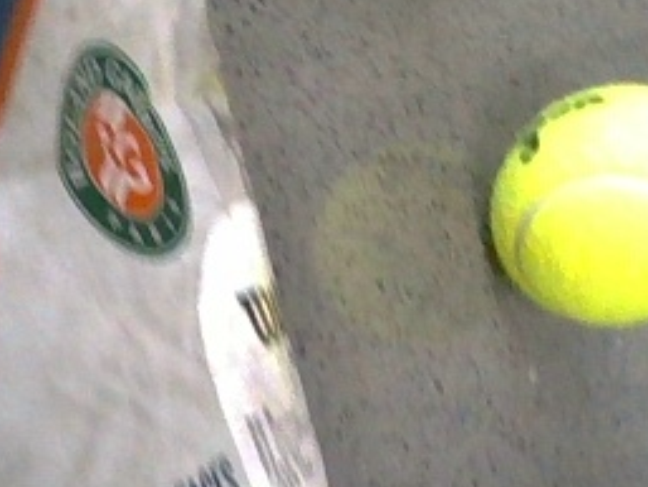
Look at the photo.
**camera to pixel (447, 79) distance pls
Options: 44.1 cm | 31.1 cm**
31.1 cm

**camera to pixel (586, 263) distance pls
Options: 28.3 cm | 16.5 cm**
28.3 cm

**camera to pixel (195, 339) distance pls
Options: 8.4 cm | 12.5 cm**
12.5 cm

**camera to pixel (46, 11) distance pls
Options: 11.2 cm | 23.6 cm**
11.2 cm

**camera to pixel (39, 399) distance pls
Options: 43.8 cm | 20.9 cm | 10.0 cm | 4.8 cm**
10.0 cm

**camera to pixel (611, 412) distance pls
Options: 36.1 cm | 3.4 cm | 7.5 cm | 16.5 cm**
36.1 cm

